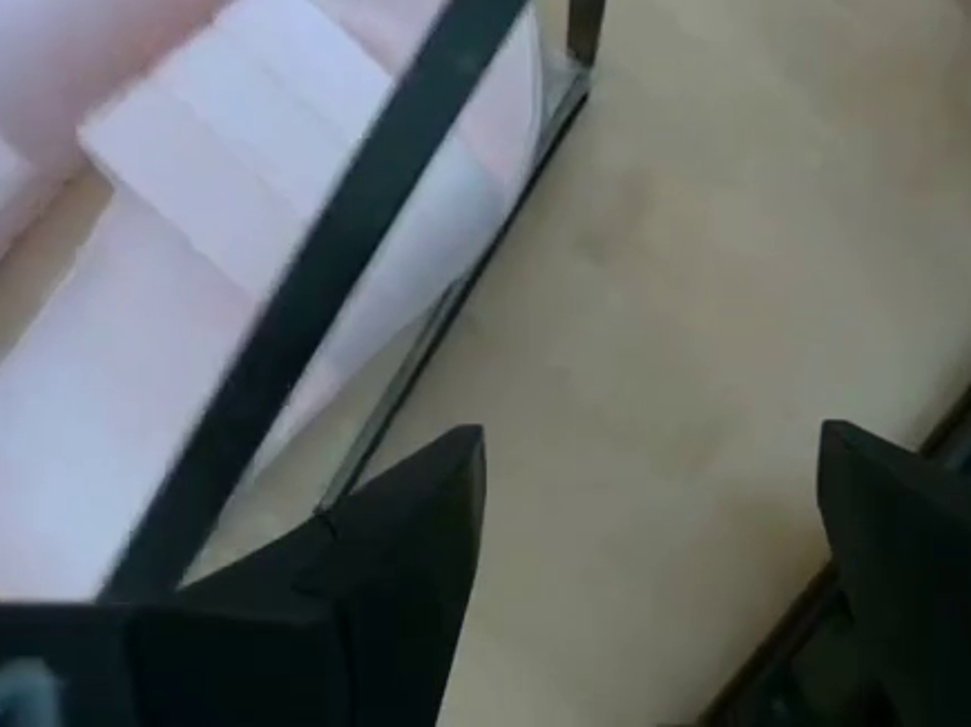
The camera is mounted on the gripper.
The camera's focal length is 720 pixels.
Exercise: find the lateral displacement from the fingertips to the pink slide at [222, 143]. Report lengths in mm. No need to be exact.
104mm to the left
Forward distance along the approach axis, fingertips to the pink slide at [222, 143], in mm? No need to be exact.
96mm
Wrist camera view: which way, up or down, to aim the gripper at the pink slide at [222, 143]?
up
